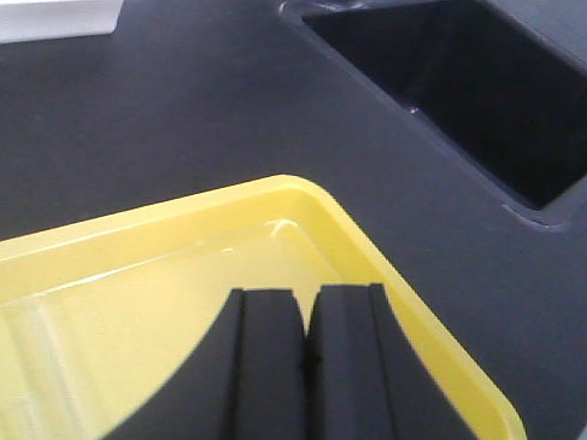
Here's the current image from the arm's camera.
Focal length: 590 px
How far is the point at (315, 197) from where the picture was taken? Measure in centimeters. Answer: Roughly 47.9 centimeters from the viewpoint.
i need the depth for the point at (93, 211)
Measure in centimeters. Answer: Somewhere near 43.5 centimeters.
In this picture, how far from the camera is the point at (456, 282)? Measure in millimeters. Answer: Somewhere near 517 millimeters.
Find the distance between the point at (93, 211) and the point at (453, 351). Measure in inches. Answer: ~10.9 inches
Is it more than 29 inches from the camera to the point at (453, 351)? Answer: no
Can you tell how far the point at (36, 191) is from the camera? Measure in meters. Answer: Somewhere near 0.430 meters.
